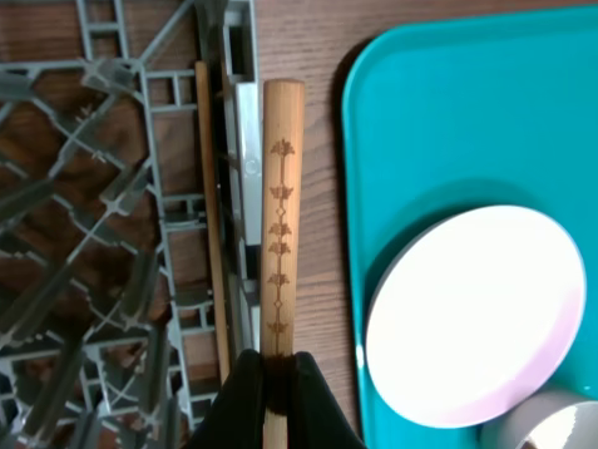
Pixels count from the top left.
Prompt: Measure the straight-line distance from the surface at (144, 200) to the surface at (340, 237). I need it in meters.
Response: roughly 0.137 m

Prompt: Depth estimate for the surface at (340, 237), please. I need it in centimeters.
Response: roughly 29.6 cm

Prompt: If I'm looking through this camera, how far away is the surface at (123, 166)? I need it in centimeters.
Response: roughly 23.1 cm

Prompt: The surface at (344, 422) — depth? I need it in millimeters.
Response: roughly 63 mm

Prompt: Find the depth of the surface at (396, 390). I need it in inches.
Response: roughly 12.8 in

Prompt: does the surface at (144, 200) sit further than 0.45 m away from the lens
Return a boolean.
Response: false

